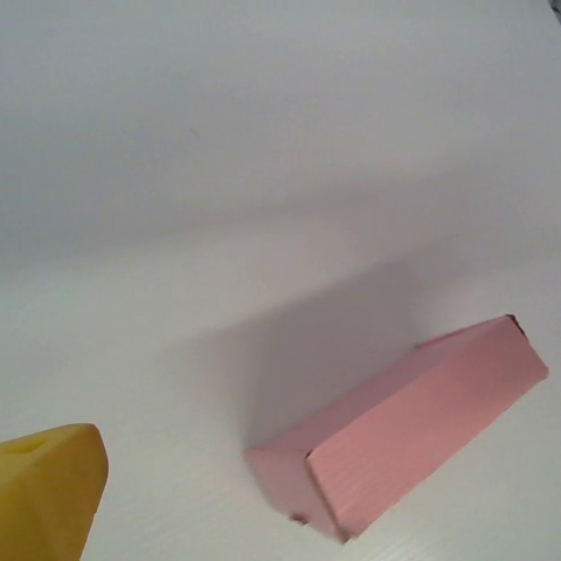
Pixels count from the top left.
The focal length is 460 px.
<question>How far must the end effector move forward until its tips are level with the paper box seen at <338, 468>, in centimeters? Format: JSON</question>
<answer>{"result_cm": 7.6}</answer>
